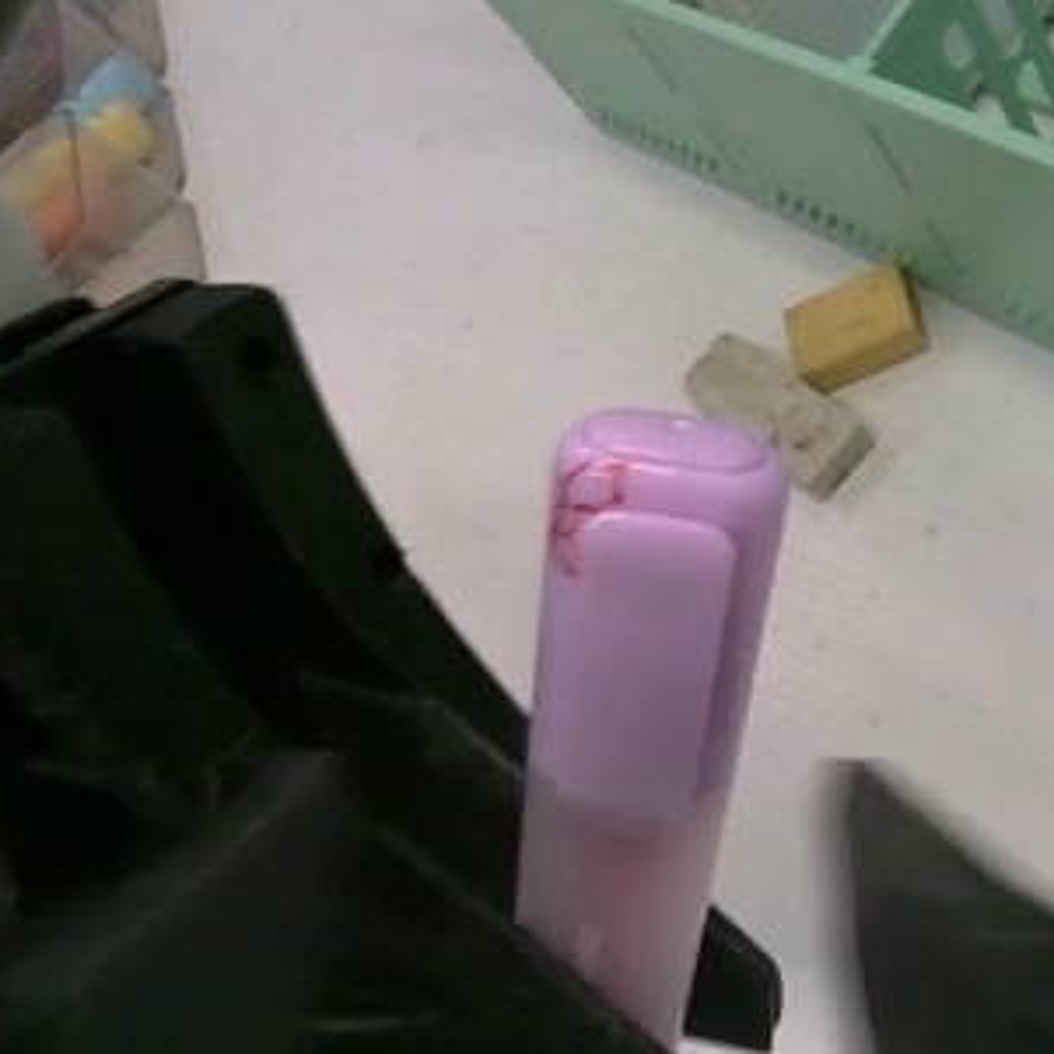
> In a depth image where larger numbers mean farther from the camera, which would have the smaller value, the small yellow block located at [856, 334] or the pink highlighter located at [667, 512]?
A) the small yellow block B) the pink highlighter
B)
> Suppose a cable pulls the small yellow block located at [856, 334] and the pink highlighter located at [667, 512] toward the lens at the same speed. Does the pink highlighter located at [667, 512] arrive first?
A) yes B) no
A)
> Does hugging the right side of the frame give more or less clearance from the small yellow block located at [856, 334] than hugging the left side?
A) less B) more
A)
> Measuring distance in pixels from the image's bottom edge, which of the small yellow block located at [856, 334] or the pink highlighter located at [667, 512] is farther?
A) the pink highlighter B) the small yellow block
B)
